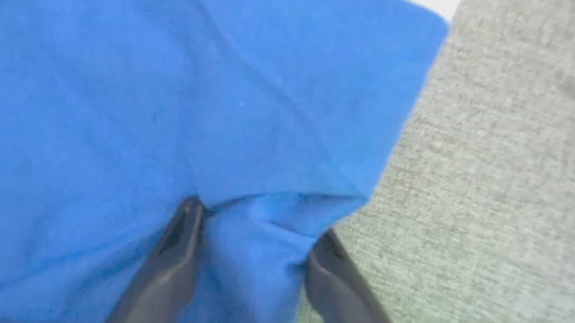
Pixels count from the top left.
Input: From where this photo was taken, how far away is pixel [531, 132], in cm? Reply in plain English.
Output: Seen from the camera, pixel [531, 132] lies at a depth of 10.0 centimetres.
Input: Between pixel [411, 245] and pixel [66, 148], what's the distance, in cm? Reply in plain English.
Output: The distance from pixel [411, 245] to pixel [66, 148] is 10.3 centimetres.
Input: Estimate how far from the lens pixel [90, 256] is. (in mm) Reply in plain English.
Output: From the viewpoint of this photo, pixel [90, 256] is 93 millimetres away.
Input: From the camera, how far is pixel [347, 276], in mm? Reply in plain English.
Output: The camera sees pixel [347, 276] at a depth of 82 millimetres.
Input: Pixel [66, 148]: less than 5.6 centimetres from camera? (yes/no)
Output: no
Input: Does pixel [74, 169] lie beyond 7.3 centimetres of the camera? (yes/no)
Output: yes
